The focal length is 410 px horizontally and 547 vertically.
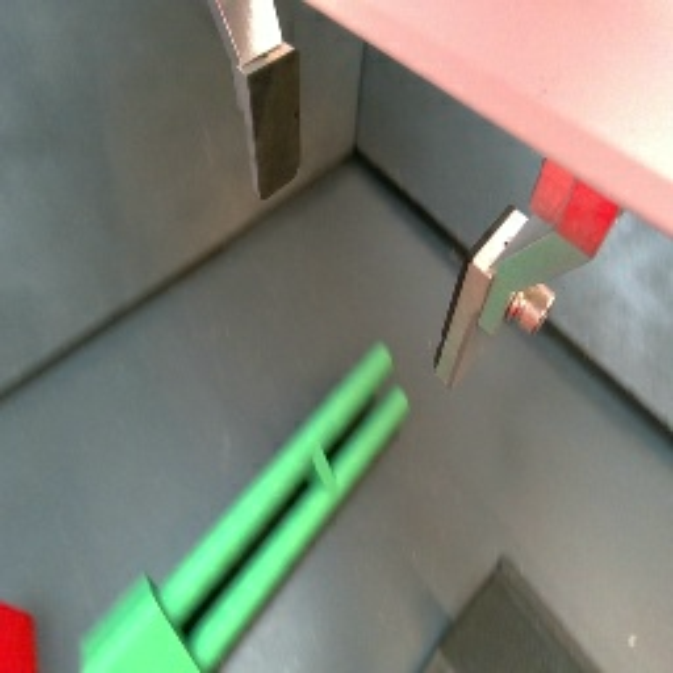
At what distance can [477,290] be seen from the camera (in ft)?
0.336

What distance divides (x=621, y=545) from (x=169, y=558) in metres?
0.211

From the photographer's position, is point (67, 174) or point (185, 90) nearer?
point (67, 174)

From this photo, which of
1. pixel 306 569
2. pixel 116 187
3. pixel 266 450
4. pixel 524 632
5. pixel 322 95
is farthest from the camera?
pixel 322 95

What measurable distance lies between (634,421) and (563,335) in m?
0.050

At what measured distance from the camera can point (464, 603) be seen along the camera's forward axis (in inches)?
7.08

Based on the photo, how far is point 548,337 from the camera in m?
0.247

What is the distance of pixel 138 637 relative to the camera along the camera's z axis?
13.5cm

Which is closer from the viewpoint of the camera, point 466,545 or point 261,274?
point 466,545

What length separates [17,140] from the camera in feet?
0.677

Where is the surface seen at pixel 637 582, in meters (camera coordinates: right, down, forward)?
(0.141, 0.083, 0.186)

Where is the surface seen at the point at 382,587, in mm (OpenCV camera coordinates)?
(24, 83, 182)

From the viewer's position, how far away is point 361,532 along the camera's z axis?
19.2cm

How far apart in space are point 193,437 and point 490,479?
0.152m

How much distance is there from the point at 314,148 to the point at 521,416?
0.191m

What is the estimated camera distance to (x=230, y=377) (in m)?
0.228

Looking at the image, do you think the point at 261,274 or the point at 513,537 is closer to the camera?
the point at 513,537

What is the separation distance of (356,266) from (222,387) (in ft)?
0.339

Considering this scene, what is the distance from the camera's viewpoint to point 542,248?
0.295ft

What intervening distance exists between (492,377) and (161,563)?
185mm

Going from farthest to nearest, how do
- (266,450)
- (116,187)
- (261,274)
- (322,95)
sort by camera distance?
(322,95), (261,274), (116,187), (266,450)

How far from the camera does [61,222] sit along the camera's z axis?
219 millimetres

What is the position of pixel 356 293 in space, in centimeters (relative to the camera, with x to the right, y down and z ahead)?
(1.7, -2.2, 25.8)
